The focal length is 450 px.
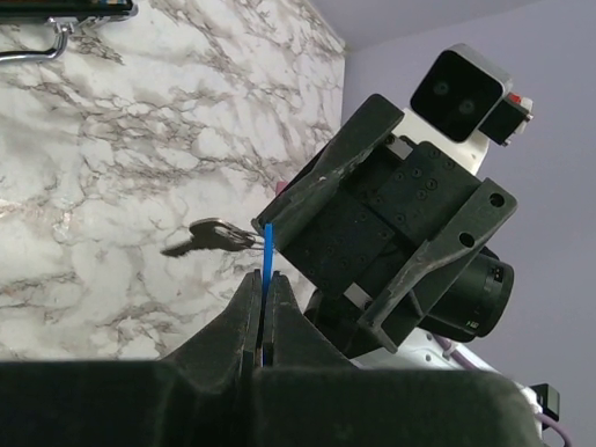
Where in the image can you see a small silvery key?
[210, 236]

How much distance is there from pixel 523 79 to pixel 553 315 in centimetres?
44.8

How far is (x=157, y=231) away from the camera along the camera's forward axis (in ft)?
1.930

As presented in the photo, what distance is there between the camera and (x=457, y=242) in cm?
21.0

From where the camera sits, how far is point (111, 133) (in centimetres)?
53.4

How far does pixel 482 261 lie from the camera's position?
29.2 centimetres

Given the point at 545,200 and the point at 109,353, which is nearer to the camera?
the point at 109,353

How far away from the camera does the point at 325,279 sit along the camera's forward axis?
236 mm

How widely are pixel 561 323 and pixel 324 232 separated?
70.2 centimetres

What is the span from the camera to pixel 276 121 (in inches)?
32.32

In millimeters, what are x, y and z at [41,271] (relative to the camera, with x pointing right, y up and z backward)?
(-266, -50, -459)

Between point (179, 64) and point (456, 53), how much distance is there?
0.472 meters

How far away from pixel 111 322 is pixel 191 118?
29.9 centimetres

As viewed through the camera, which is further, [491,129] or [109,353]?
[109,353]

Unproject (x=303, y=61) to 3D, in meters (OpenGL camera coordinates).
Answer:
(0.011, 0.322, -0.905)

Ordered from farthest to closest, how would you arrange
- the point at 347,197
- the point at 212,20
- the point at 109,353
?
the point at 212,20 → the point at 109,353 → the point at 347,197

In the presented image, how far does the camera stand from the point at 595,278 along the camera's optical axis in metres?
0.758

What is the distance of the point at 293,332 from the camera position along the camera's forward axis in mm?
95
